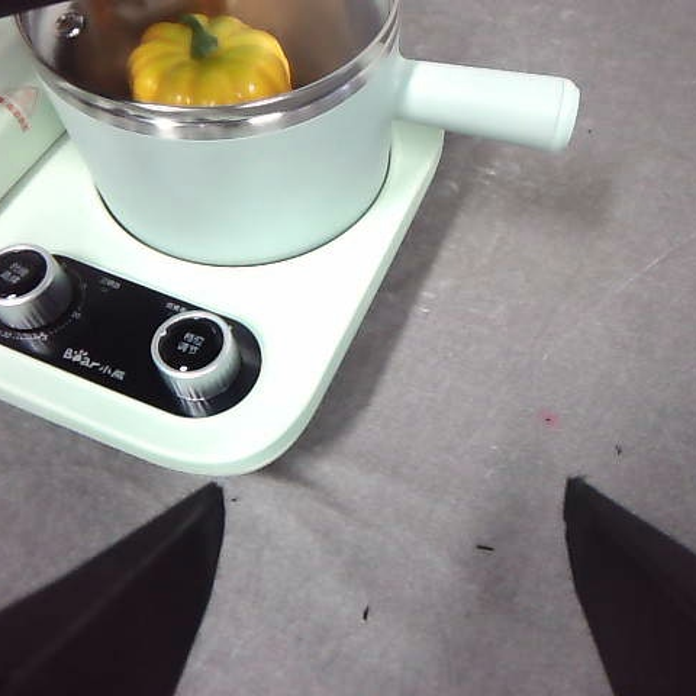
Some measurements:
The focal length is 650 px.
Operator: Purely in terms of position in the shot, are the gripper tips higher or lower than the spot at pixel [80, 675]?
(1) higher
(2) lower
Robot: 1
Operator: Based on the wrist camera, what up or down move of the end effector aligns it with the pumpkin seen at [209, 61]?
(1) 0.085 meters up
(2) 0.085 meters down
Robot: 1
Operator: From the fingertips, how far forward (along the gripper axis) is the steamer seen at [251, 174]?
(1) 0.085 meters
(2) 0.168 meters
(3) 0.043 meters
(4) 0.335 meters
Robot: 2
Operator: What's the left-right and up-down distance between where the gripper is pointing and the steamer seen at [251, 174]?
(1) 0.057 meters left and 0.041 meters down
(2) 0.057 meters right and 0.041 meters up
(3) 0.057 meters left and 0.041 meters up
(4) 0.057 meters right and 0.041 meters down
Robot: 3
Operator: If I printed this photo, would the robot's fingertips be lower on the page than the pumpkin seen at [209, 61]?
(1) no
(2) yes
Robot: 2
